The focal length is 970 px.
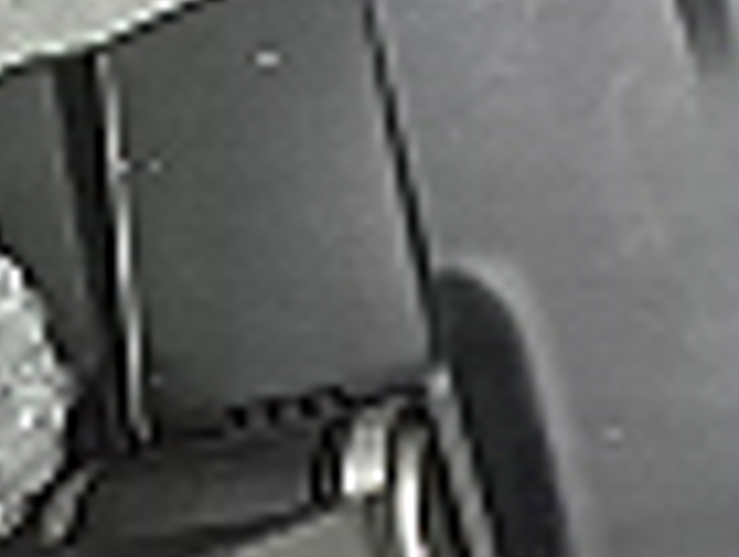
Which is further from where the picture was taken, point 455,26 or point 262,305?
point 262,305

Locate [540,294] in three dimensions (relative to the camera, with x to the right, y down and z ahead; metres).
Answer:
(0.070, 0.007, 0.421)

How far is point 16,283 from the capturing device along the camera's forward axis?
42.8cm

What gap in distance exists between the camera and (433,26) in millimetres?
453

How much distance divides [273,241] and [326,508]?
0.669ft

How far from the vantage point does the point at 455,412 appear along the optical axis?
38.9 centimetres

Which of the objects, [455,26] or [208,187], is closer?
[455,26]

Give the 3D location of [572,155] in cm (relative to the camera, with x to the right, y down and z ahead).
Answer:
(8.4, -5.1, 42.6)

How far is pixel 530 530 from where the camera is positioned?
40.7 centimetres

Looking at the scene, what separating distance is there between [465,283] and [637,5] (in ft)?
0.44

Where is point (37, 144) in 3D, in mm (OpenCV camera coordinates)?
(-192, -78, 543)

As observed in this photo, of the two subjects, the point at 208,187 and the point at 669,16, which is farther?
the point at 208,187

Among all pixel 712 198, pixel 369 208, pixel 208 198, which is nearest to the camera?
pixel 712 198

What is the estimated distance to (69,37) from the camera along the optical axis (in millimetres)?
841

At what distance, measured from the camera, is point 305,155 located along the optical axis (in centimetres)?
51.7

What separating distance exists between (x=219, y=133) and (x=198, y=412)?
0.16 metres

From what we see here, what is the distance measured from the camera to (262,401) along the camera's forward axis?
1.658ft

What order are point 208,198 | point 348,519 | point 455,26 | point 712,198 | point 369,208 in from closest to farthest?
point 348,519, point 712,198, point 455,26, point 369,208, point 208,198

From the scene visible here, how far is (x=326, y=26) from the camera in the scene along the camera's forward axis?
524 millimetres

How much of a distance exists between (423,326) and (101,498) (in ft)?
0.55

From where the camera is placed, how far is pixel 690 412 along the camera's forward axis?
0.40 metres

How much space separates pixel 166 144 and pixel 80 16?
0.35m

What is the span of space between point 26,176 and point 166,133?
0.09 meters
